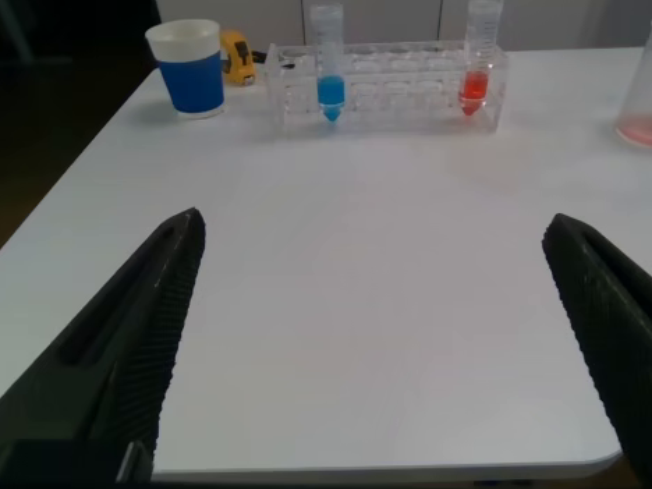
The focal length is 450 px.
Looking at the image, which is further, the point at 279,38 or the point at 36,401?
the point at 279,38

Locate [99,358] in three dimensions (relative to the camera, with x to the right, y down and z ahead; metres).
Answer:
(-0.037, 0.019, 0.073)

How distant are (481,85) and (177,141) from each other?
316 mm

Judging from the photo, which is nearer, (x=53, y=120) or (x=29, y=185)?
(x=29, y=185)

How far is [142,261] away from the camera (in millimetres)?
92

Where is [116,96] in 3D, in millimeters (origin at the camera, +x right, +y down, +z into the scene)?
(-1158, -815, 2486)

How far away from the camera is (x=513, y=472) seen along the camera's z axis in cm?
21.2

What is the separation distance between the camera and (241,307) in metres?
0.295

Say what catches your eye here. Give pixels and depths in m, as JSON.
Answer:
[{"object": "blue tube", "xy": [330, 88], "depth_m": 0.444}]

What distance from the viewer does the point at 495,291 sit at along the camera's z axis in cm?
29.4

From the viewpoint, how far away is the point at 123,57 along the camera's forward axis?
2934 millimetres

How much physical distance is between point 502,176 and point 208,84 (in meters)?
0.325

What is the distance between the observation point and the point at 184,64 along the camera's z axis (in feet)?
1.553

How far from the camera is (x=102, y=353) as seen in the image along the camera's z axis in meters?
0.074

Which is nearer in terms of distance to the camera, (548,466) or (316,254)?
(548,466)

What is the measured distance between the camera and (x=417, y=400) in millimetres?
239

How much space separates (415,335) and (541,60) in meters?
0.506

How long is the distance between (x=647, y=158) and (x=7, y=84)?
3.292 m
